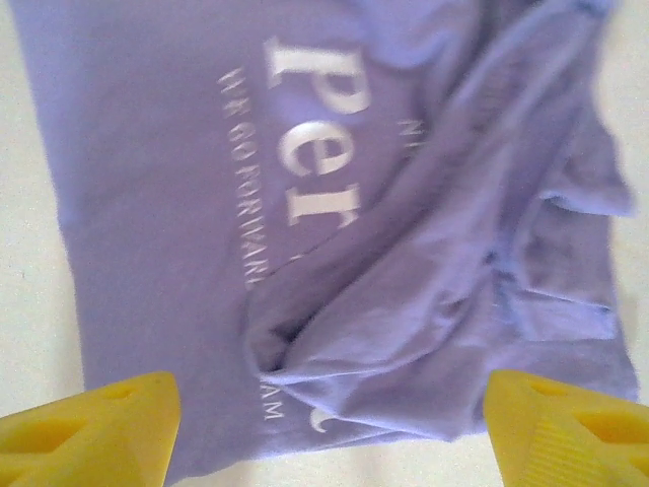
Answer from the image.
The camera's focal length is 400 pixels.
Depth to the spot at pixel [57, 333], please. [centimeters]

That's 21 centimeters.

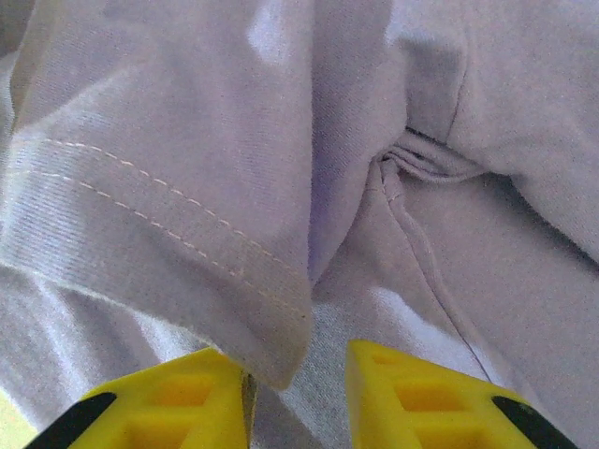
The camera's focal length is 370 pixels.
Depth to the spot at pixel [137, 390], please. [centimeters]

That's 7 centimeters.

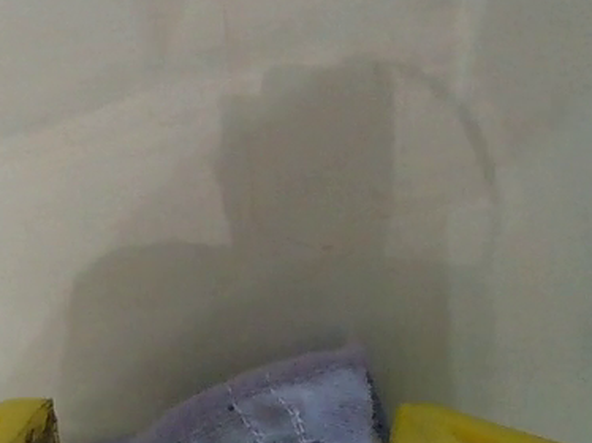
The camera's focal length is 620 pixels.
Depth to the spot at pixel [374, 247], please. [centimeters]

That's 10 centimeters.

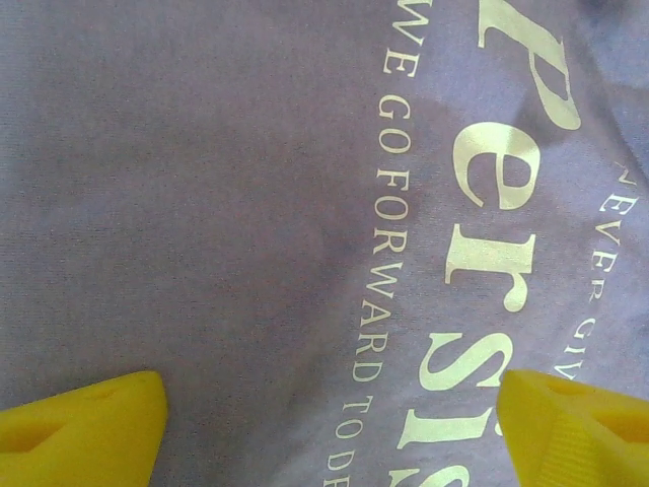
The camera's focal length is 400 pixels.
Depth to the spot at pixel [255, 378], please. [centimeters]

That's 10 centimeters.

